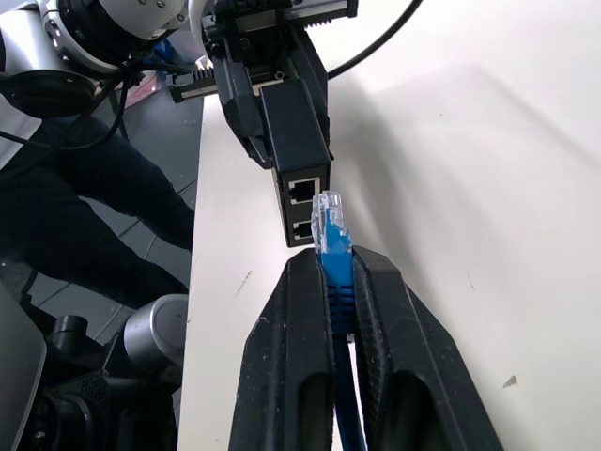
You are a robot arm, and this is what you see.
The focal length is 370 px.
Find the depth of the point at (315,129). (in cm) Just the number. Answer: 12.9
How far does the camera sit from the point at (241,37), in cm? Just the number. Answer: 16.1
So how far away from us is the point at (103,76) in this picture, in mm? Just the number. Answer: 269
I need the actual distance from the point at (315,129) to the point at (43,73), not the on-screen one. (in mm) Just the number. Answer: 227
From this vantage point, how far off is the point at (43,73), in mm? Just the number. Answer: 250
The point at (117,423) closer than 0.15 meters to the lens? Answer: no
